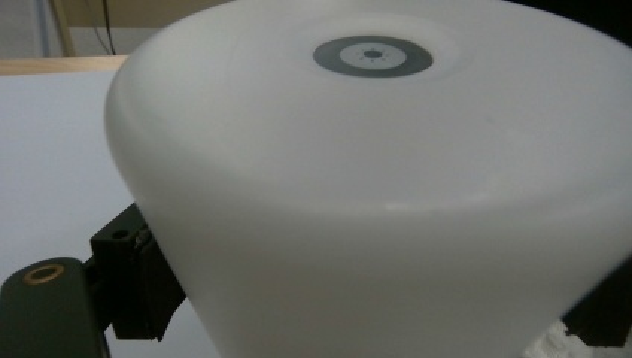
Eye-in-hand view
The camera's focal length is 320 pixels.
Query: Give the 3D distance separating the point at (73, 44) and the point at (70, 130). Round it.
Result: 150 centimetres
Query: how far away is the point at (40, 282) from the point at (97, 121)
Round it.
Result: 24 centimetres
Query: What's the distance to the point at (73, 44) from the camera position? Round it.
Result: 136 centimetres
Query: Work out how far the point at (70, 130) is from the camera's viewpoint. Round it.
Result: 24 centimetres
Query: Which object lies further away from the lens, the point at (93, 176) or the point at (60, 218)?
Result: the point at (93, 176)
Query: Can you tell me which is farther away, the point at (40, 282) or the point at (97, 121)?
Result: the point at (97, 121)
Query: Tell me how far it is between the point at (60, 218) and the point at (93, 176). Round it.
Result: 4 centimetres
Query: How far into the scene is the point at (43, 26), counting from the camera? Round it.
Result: 129 centimetres
